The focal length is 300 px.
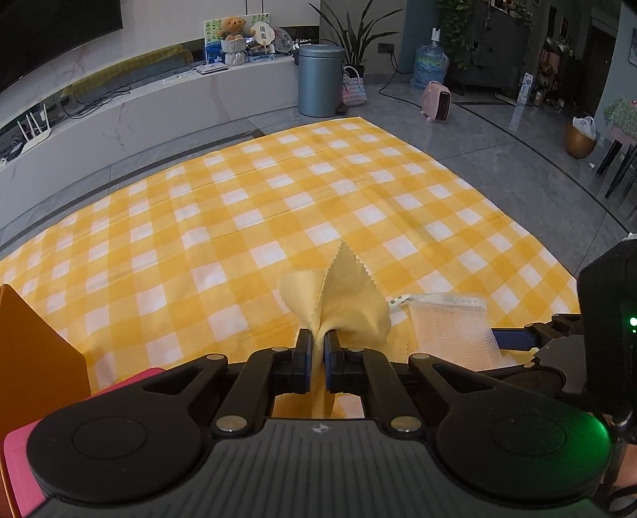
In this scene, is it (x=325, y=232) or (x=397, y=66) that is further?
(x=397, y=66)

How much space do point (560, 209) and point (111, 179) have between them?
2.21m

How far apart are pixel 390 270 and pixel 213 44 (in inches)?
67.05

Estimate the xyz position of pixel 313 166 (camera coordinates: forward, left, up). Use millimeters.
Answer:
(404, 10, 140)

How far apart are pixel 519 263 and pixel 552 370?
220 mm

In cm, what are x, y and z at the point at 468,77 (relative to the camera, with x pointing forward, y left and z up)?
(204.2, -133.6, 170.6)

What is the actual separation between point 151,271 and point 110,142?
138.3 cm

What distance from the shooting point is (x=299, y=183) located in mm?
377

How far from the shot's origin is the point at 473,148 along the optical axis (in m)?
1.40

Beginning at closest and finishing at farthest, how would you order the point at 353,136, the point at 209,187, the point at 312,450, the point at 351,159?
the point at 312,450 → the point at 209,187 → the point at 351,159 → the point at 353,136

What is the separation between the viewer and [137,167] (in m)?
1.17

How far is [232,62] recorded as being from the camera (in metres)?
1.30

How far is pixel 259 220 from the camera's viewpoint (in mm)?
328

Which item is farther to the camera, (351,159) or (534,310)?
(351,159)

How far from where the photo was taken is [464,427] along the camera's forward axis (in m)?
0.05

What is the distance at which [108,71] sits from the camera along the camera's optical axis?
1034mm

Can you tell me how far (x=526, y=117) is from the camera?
2092 mm

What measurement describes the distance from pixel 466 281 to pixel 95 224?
0.47m

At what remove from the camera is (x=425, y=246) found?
31.5 centimetres

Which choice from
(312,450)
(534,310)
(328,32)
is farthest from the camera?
(328,32)

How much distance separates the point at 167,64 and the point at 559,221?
219.5cm

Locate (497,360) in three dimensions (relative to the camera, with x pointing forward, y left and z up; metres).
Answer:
(0.222, -0.158, -0.083)

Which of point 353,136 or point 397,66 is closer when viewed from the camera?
point 353,136
